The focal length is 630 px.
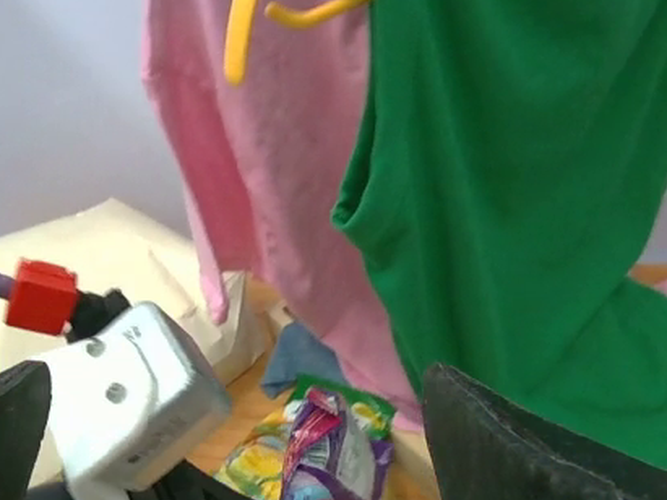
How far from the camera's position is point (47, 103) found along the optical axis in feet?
2.58

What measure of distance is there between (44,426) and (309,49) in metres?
0.33

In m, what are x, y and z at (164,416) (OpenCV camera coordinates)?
(-0.045, 0.045, 0.164)

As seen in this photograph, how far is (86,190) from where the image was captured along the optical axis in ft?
2.82

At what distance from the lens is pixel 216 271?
44.4 cm

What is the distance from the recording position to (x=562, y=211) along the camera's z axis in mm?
447

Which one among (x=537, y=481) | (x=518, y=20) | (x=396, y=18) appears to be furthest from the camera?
(x=518, y=20)

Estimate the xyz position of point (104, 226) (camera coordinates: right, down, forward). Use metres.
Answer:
(-0.248, -0.026, 0.665)

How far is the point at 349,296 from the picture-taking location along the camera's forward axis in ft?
1.77

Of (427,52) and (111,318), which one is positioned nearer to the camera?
(111,318)

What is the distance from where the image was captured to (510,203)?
41.3 cm

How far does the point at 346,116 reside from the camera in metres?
0.45

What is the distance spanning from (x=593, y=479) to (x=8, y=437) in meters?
0.10

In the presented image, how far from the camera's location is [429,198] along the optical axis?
36.6 centimetres

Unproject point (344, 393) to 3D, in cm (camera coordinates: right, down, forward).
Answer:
(1.0, 12.9, 56.6)

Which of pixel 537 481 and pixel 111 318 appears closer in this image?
pixel 537 481

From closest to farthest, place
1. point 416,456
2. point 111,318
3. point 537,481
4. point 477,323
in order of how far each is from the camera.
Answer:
point 537,481 < point 111,318 < point 477,323 < point 416,456

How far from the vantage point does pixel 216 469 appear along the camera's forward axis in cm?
56.9

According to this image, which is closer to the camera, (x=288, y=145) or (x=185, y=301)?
(x=288, y=145)

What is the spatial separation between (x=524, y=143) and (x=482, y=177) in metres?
0.03

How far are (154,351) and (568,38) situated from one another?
28.8 cm

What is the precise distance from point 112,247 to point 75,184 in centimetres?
28.2

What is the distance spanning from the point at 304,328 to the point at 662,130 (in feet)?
1.11
